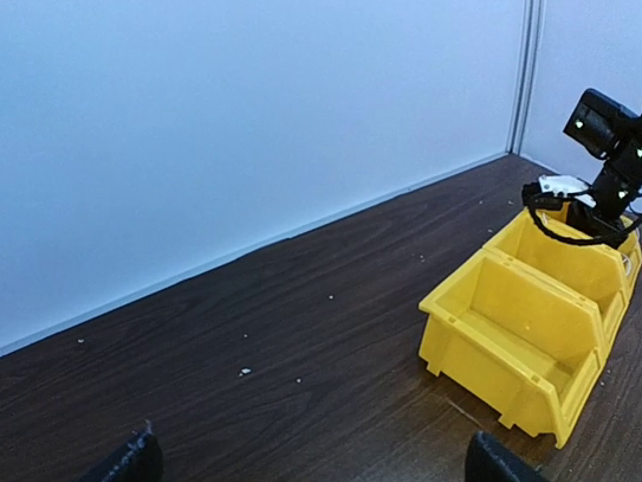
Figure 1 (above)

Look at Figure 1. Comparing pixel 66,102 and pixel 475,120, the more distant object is pixel 475,120.
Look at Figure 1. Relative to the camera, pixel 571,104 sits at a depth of 27.9 in.
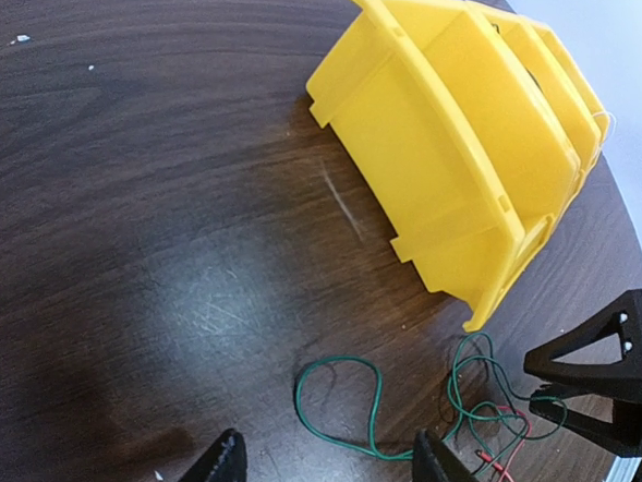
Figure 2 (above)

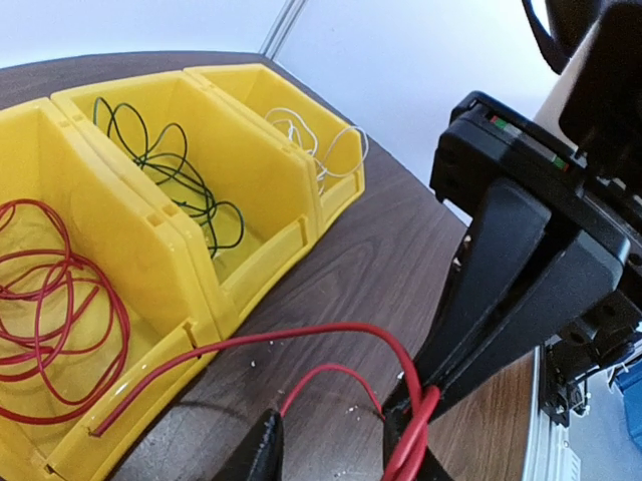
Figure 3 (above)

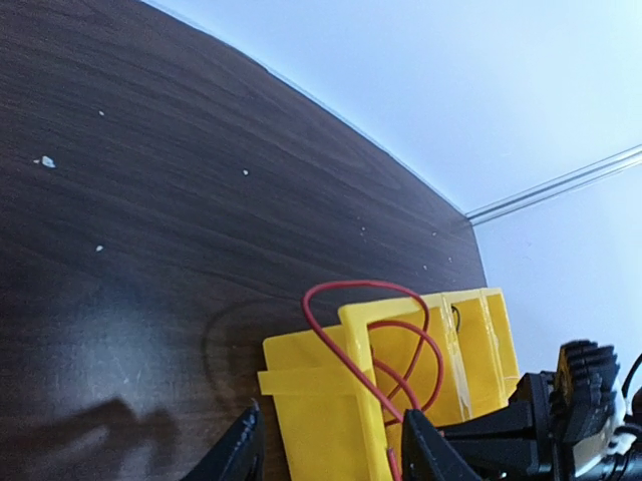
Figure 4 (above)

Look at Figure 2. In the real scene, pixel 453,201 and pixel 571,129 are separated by 8.9 in, point to point.
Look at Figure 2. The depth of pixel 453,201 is 6.4 in.
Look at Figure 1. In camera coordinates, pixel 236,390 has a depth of 14.2 in.
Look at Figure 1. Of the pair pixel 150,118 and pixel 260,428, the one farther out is pixel 150,118.
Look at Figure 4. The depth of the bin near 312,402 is 6.4 in.
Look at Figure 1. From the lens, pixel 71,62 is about 12.9 in away.
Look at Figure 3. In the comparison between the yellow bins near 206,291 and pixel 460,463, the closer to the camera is the yellow bins near 206,291.
